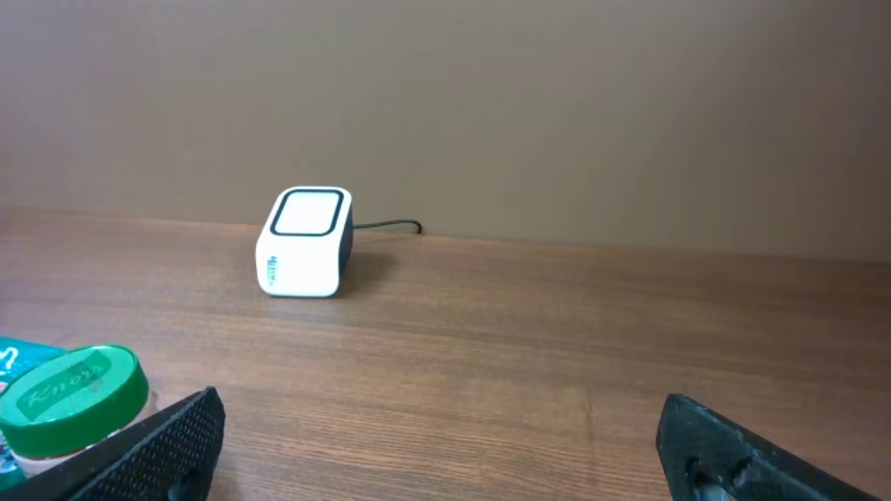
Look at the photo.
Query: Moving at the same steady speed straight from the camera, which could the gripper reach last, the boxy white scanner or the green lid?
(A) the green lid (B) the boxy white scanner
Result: B
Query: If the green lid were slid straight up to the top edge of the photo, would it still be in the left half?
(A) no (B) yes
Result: B
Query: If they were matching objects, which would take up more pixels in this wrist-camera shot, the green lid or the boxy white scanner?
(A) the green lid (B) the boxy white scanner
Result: A
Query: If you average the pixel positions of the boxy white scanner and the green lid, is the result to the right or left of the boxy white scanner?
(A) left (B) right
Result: A
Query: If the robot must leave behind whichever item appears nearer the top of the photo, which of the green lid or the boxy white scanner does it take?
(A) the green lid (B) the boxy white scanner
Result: A
